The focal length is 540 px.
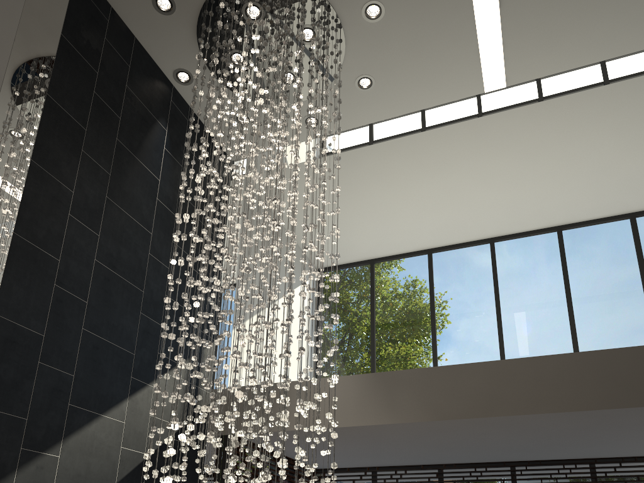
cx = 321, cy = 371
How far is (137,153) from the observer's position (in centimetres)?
462

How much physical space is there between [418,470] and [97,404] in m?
4.26

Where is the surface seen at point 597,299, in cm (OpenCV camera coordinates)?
(346, -91, 681)

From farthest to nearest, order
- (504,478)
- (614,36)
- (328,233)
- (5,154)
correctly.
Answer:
(328,233) > (504,478) > (614,36) > (5,154)

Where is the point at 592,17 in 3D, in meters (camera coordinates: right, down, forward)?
(2.24, -2.94, 4.49)

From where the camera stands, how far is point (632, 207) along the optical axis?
6865 millimetres

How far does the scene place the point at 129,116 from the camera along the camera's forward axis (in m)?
4.57

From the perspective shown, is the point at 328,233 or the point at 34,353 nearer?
the point at 34,353

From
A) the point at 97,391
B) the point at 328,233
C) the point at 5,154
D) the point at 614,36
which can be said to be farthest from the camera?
the point at 328,233

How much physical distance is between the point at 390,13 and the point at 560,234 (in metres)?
3.94

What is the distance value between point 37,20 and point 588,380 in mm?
4851

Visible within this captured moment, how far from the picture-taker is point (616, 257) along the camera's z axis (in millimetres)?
6892

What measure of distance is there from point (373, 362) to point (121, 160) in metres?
4.31

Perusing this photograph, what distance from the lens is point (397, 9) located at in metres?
4.47

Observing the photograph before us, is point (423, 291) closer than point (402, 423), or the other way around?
point (402, 423)

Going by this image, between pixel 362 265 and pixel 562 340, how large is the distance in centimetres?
306

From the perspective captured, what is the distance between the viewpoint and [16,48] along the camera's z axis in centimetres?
356

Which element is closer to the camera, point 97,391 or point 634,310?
point 97,391

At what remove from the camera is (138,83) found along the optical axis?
4.73m

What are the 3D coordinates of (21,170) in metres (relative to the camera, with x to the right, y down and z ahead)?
(-1.94, -1.30, 3.50)

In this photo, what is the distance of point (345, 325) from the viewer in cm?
803

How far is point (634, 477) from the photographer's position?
6002mm

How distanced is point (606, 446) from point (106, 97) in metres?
5.64
